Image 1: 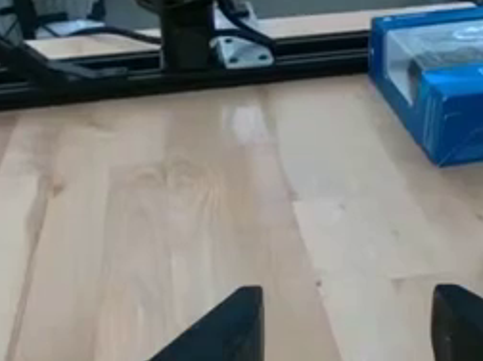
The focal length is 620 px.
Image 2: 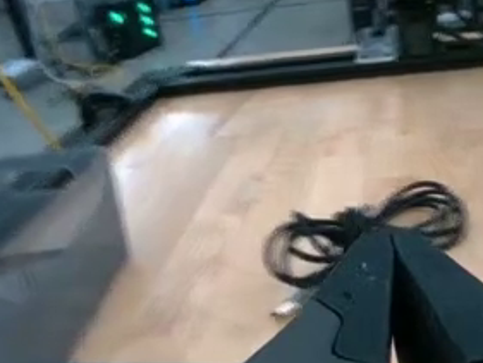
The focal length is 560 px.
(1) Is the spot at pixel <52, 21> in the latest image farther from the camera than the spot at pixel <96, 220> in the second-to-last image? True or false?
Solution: true
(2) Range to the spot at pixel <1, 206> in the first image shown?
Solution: 492 millimetres
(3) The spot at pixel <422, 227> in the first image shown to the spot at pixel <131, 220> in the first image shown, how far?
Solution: 214 millimetres
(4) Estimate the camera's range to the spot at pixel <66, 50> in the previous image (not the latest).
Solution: 740 millimetres
